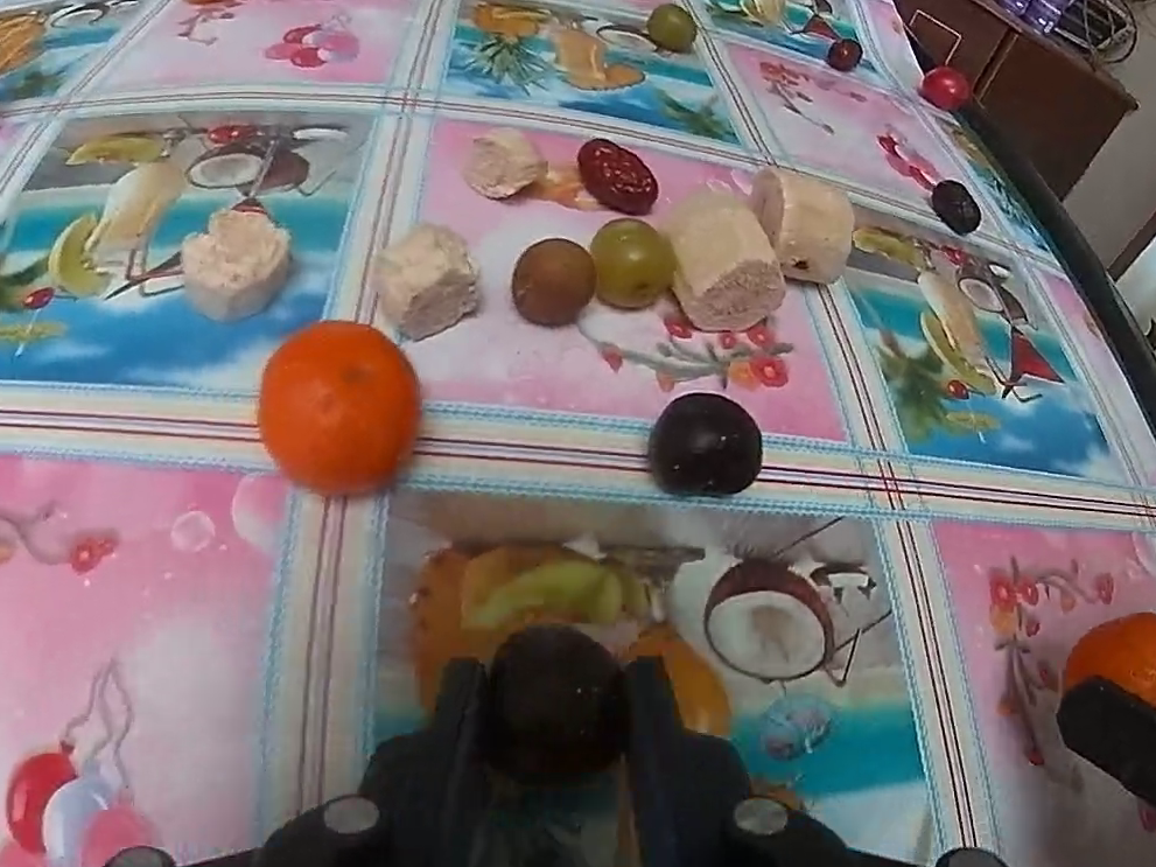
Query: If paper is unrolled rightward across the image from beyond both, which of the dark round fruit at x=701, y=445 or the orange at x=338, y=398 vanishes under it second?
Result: the dark round fruit
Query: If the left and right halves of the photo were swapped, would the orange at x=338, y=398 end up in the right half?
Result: yes
